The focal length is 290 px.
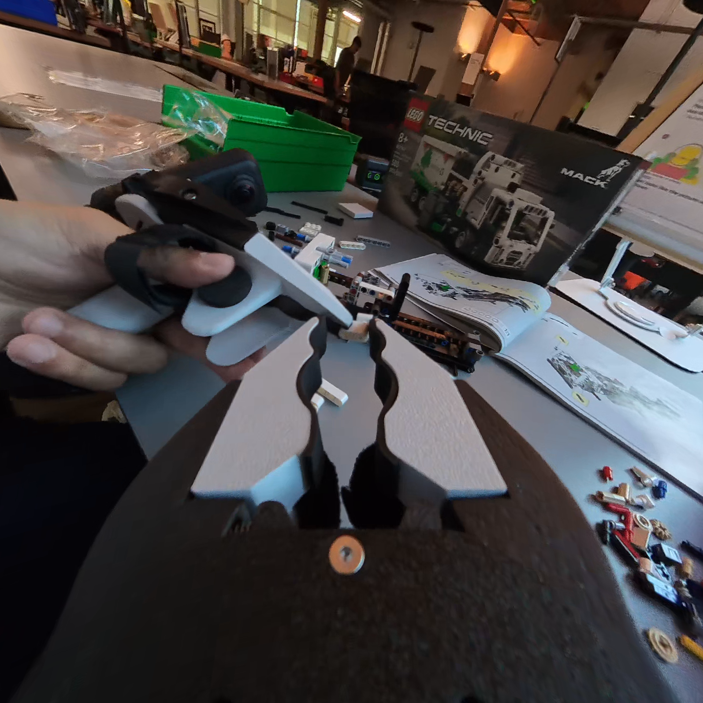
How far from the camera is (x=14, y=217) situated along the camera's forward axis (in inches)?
4.93

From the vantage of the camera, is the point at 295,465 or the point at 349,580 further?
the point at 295,465

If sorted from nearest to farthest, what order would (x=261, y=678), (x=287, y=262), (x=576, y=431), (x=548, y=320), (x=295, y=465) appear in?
(x=261, y=678), (x=295, y=465), (x=287, y=262), (x=576, y=431), (x=548, y=320)

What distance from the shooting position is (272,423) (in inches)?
3.11

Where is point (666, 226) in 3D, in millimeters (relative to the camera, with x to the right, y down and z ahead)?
(400, -159, 375)

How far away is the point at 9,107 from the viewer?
1.351 feet

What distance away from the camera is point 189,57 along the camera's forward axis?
10.285ft

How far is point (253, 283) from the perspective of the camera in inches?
5.86

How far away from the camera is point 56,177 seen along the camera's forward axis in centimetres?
37.1

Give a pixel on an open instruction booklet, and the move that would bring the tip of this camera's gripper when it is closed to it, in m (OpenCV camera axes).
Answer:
(513, 316), offset (0.187, -0.025, 0.186)

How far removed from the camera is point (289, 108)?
3.413 meters

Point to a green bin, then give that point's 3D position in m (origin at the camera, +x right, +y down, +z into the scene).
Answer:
(285, 152), at (-0.112, -0.336, 0.497)

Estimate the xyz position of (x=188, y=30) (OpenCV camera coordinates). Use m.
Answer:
(-1.618, -3.180, 2.919)

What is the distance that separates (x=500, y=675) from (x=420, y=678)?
0.010 m

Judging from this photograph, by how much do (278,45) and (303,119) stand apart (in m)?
6.132

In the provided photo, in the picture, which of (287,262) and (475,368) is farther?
(475,368)

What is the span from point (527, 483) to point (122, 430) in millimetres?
352

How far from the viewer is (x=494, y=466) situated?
68 millimetres

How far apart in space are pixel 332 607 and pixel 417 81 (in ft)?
19.363

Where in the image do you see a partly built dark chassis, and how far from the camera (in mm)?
[426,327], 293 mm
